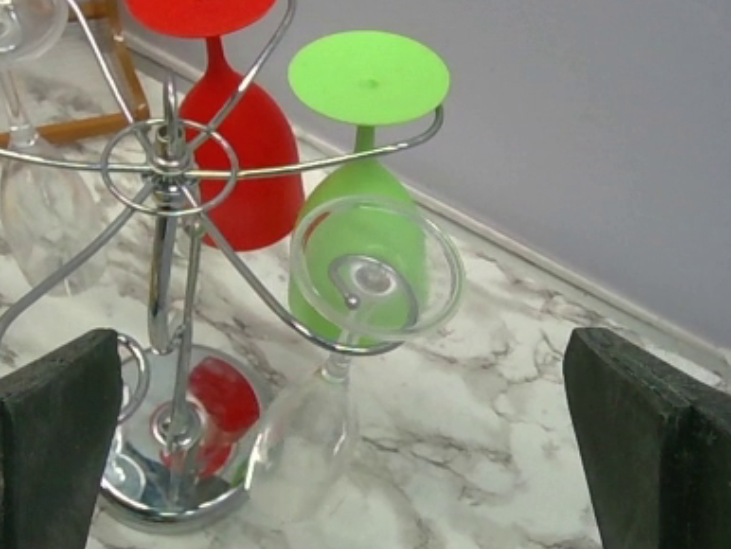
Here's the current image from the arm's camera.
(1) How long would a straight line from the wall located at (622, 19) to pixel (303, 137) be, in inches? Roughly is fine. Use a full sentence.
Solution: As the crow flies, the wall located at (622, 19) to pixel (303, 137) is 14 inches.
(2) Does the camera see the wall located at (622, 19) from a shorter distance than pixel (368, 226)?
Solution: No.
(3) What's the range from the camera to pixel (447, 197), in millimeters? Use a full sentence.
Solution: The camera is separated from pixel (447, 197) by 768 millimeters.
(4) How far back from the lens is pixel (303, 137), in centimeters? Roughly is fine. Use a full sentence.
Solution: The depth of pixel (303, 137) is 78 centimeters.
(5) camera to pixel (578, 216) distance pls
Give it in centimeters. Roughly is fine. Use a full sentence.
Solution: Pixel (578, 216) appears at a camera distance of 71 centimeters.
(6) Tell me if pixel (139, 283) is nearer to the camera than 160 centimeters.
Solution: Yes.
